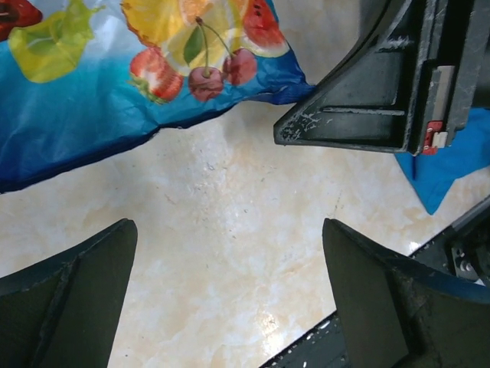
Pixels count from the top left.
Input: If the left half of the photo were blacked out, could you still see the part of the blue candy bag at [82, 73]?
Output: no
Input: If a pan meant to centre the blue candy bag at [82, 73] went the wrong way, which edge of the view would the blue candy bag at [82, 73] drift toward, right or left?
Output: left
